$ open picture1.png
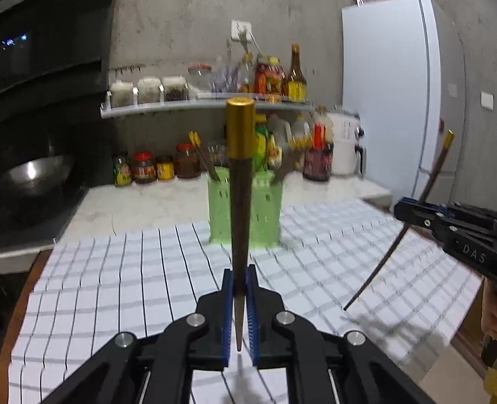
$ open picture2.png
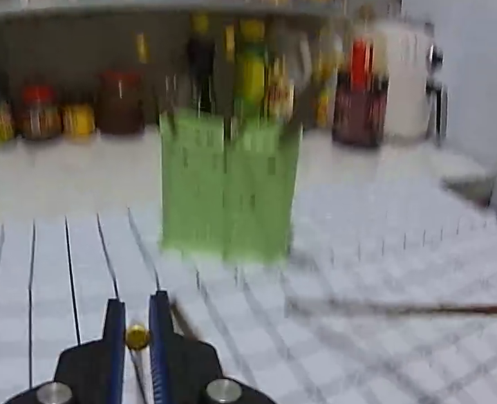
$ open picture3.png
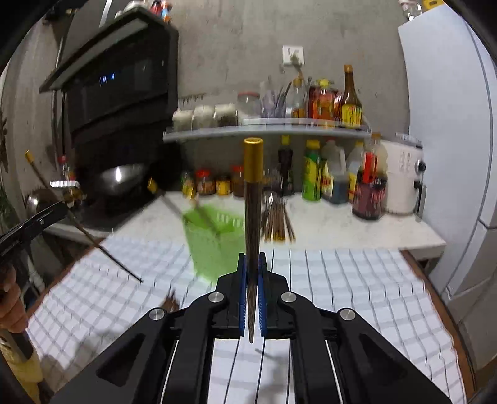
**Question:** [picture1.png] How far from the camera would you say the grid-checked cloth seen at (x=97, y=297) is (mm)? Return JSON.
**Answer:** {"result_mm": 275}

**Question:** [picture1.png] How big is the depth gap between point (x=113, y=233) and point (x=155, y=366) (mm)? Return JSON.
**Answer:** {"result_mm": 415}

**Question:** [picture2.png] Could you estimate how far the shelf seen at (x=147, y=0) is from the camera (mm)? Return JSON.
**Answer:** {"result_mm": 688}

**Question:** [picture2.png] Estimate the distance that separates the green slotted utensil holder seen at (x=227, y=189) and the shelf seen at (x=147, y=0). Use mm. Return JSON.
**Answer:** {"result_mm": 463}

